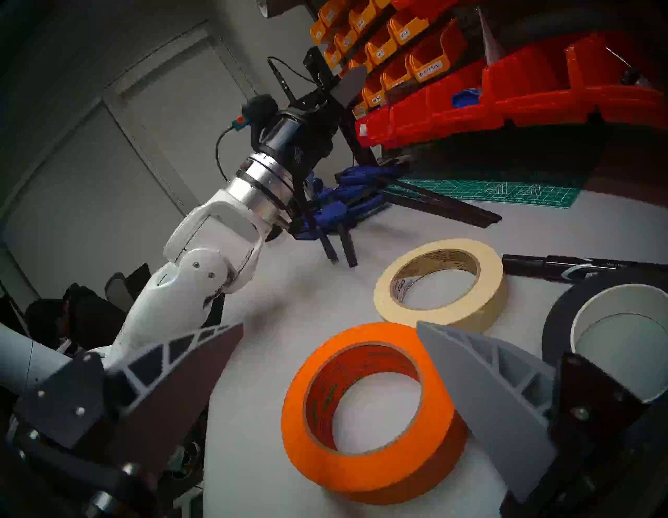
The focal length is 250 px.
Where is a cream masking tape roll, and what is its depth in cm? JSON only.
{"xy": [474, 312], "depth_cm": 17.0}
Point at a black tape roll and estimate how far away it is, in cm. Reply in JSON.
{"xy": [560, 321], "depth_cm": 12.7}
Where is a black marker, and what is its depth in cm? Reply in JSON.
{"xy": [562, 268], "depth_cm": 16.4}
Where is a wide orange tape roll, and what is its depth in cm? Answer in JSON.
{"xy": [402, 470], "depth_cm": 10.3}
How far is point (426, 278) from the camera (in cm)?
26.2
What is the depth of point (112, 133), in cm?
175.8
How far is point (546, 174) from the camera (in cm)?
28.8
